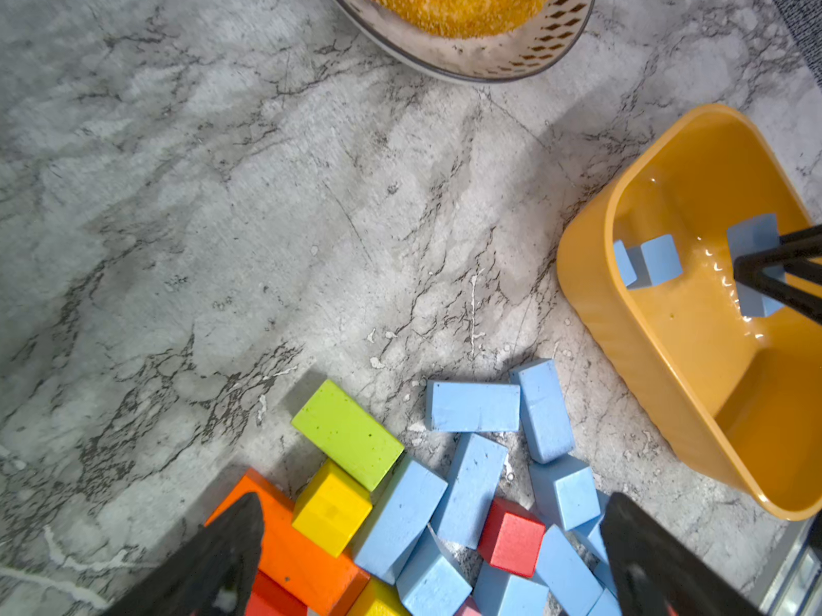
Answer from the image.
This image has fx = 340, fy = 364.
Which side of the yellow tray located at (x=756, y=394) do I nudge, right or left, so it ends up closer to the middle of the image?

right

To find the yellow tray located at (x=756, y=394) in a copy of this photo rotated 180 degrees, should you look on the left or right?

left

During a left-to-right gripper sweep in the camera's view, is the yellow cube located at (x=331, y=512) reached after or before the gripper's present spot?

before

